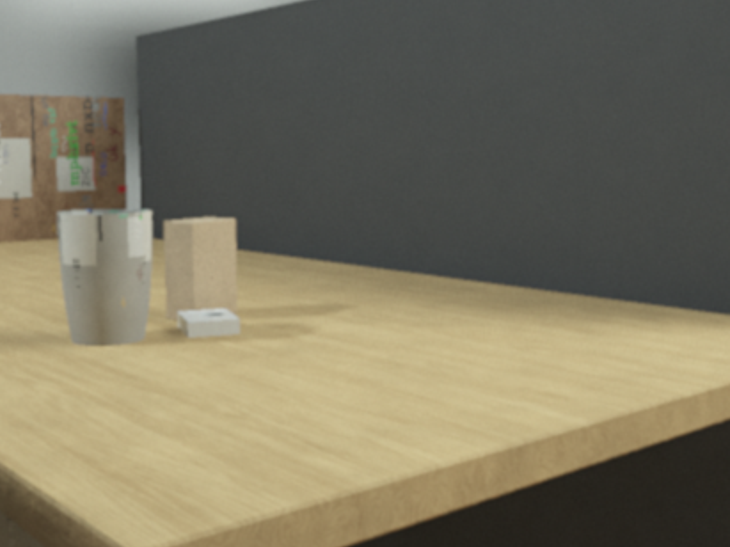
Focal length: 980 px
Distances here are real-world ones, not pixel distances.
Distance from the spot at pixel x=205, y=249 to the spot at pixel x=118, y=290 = 151 mm
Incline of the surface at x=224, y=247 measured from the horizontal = 90 deg
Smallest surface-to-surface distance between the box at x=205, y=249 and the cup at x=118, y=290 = 67 mm
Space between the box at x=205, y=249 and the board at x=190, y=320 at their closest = 15 mm
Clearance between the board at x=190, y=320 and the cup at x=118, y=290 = 36 mm
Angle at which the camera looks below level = 7 deg
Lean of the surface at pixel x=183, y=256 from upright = 0 deg
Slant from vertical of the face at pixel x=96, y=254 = 2 deg
